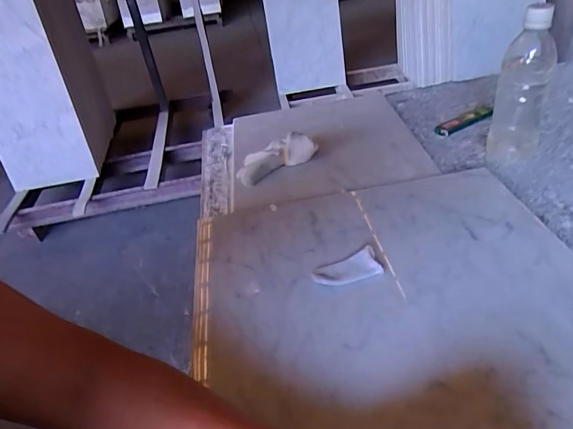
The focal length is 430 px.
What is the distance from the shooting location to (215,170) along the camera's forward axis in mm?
726

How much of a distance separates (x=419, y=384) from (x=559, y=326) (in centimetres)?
13.8

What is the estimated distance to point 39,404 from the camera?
277 millimetres

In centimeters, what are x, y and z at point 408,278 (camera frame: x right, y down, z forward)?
(12.4, 6.5, 43.9)

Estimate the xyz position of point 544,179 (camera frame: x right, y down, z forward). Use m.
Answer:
(0.349, -0.047, 0.584)

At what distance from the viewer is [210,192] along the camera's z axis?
68.0 centimetres

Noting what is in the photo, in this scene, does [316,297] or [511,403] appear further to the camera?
[316,297]

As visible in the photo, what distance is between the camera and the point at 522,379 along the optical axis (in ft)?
1.127

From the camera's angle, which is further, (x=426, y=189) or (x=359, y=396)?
(x=426, y=189)

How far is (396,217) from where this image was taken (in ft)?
1.711

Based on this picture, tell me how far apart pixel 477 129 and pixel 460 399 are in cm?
50.6

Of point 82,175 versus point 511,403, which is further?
point 82,175

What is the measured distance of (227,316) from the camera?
1.449ft

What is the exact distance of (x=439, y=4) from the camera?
1.821m

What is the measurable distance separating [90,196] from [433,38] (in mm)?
1765

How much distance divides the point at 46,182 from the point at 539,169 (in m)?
2.036

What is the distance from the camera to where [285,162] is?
68.4 centimetres

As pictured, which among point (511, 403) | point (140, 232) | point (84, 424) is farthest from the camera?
point (140, 232)

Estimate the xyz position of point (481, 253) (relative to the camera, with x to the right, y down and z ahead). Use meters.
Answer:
(0.209, 0.041, 0.461)

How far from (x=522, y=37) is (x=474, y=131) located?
196mm

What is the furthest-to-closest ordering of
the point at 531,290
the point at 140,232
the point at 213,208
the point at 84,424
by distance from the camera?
the point at 140,232 → the point at 213,208 → the point at 531,290 → the point at 84,424

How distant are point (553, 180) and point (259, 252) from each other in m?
0.409

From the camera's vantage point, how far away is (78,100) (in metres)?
2.146
